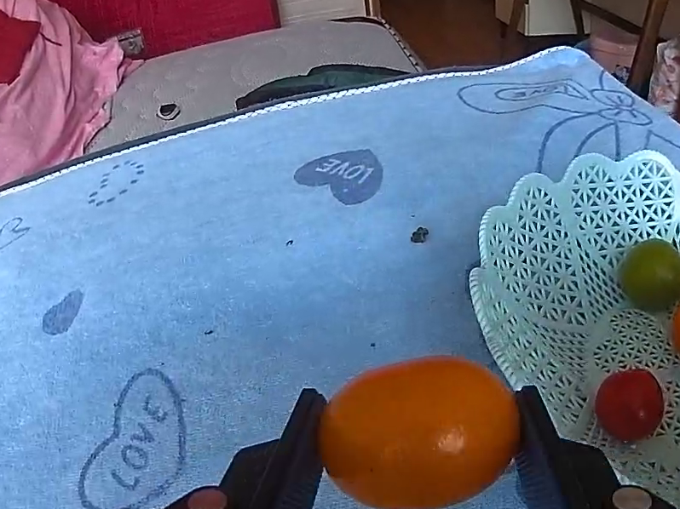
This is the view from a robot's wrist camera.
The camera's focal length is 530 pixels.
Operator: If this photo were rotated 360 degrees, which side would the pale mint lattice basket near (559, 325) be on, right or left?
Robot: right
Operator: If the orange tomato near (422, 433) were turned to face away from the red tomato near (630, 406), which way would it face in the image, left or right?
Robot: left
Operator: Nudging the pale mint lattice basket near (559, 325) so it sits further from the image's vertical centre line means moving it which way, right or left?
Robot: right
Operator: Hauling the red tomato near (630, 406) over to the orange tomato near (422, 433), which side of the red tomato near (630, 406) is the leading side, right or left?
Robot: left
